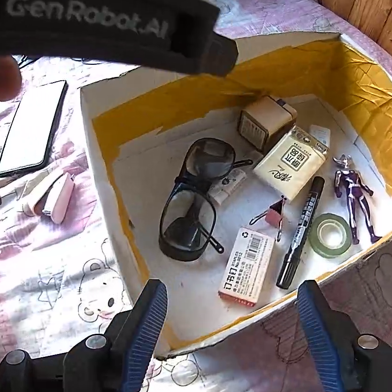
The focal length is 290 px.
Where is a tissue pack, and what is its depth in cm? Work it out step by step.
Pixel: (290, 162)
Edges: (274, 146), (311, 178)
Span in the image = √((311 − 274)² + (178 − 146)²) = 49 px
Physical span ≈ 5.3 cm
Depth = focal length × physical span ÷ span in the image = 290 × 5.3 ÷ 49 = 31.4 cm
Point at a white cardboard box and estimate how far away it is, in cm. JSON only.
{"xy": [372, 80], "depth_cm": 27.9}
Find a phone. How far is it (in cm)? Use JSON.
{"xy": [34, 126], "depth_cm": 33.1}
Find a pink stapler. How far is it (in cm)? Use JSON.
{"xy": [51, 193], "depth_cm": 27.8}
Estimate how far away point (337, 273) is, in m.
0.160
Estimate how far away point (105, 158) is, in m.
0.275
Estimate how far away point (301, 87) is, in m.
0.358
